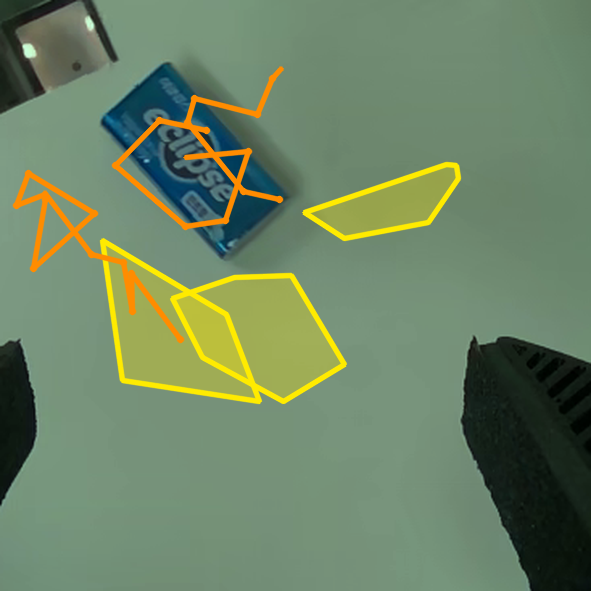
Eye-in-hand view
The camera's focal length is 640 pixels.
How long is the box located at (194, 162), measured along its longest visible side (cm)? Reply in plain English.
The maximum extent of the box located at (194, 162) is roughly 7.5 centimetres.
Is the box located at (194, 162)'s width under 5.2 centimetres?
Yep
